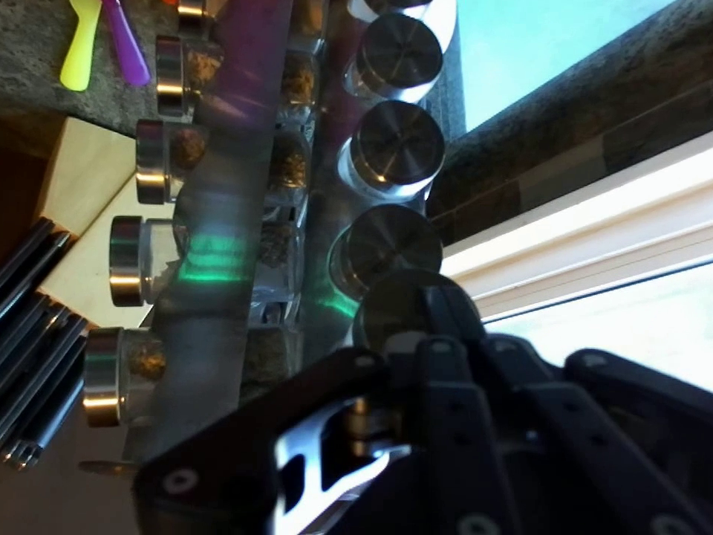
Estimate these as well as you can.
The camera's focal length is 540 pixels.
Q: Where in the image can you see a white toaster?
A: The camera can't see the white toaster from here.
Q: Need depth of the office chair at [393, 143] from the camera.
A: I don't see any office chair in this image.
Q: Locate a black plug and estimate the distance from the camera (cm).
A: I can't spot any black plug.
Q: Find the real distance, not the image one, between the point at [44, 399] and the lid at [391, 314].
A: roughly 41.2 centimetres
